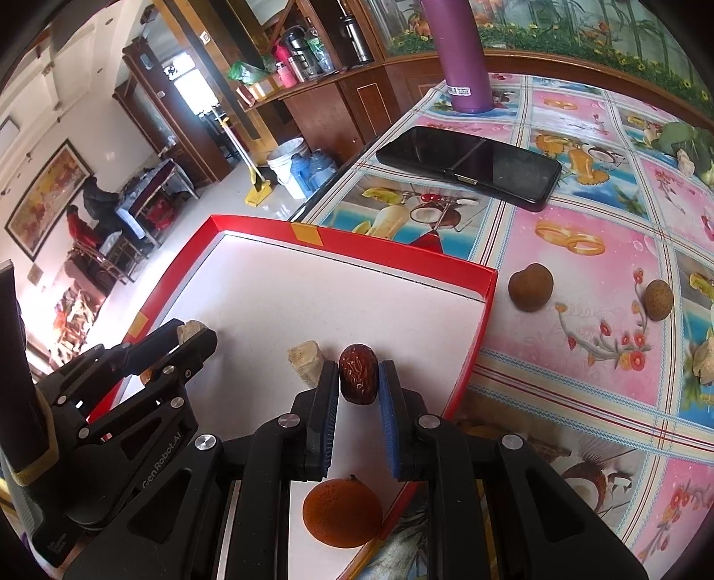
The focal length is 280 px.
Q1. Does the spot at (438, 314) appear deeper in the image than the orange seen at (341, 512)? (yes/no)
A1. yes

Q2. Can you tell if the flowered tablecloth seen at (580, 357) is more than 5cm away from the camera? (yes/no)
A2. yes

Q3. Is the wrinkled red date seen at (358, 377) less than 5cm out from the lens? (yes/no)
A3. no

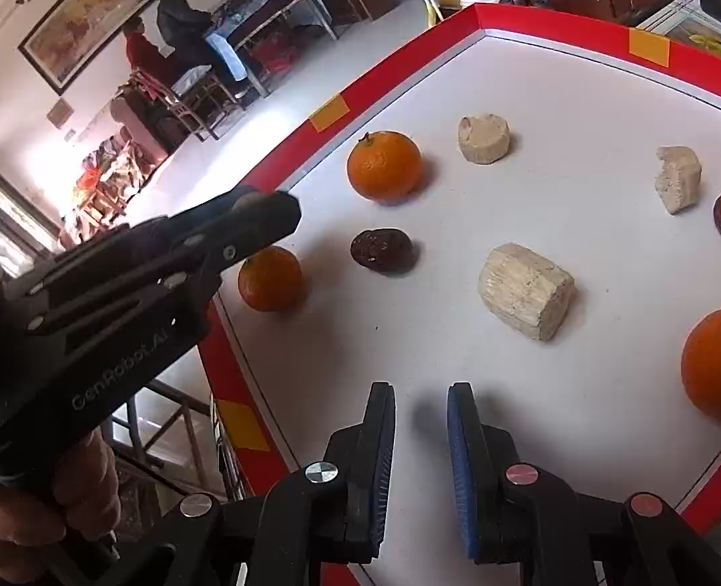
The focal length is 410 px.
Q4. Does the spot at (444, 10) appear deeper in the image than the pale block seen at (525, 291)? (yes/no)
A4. yes

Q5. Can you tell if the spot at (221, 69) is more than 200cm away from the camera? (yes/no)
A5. yes

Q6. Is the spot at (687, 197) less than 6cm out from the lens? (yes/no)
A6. no

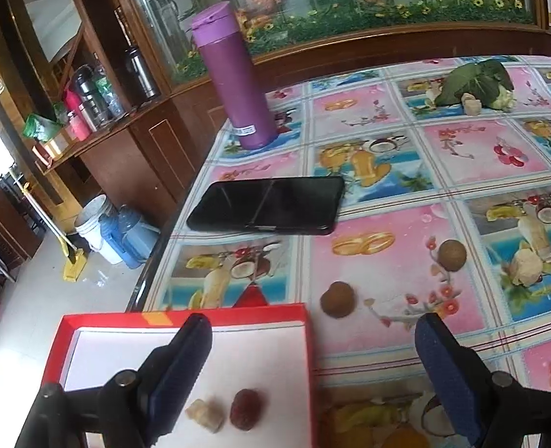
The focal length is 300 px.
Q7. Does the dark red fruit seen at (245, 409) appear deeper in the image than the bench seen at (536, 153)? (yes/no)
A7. no

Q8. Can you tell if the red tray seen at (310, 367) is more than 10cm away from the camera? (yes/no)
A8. yes

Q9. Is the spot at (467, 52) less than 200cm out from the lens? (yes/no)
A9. yes

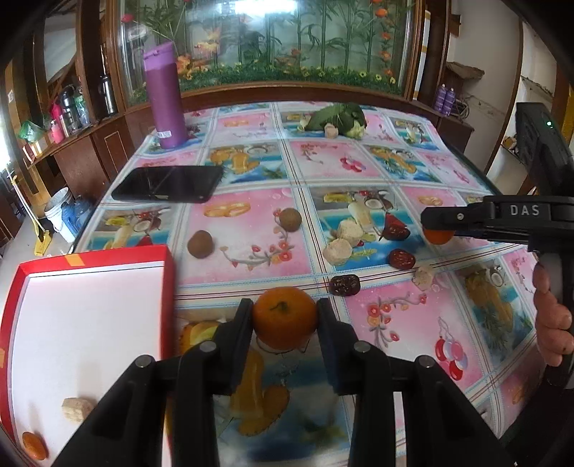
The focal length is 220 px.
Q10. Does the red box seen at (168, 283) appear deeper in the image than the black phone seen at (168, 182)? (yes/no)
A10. no

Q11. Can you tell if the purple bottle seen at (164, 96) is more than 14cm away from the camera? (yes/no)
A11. yes

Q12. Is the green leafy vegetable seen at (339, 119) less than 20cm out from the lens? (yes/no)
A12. no

